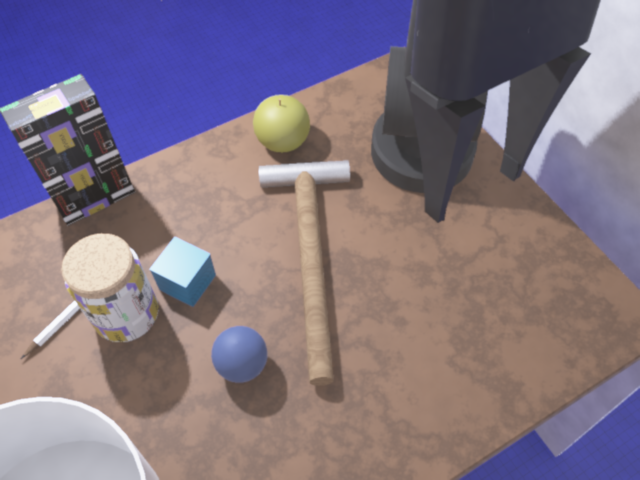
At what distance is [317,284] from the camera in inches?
28.05

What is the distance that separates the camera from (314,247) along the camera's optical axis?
2.421 feet

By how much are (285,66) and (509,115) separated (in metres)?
1.523

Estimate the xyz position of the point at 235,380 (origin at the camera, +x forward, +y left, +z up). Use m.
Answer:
(0.651, 0.084, -0.140)

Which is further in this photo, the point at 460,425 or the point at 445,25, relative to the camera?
the point at 460,425

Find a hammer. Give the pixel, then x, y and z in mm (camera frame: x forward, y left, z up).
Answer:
(310, 253), at (733, 11, -15)

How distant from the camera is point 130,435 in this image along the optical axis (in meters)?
0.651

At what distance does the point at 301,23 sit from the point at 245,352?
149.3cm

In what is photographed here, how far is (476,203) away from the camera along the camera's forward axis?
2.623 feet

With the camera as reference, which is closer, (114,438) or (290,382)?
(114,438)

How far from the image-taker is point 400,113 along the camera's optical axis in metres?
0.718

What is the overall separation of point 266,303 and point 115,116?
118.8 centimetres

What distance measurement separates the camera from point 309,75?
1816 mm

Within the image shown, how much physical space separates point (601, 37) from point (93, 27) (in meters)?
1.610

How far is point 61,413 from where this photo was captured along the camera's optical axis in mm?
578

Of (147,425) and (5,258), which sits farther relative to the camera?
(5,258)

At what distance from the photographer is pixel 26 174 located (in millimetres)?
1635

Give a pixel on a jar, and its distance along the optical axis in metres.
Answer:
(110, 287), 0.613 metres

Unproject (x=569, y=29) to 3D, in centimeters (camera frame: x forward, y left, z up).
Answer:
(31.2, -11.9, 10.0)
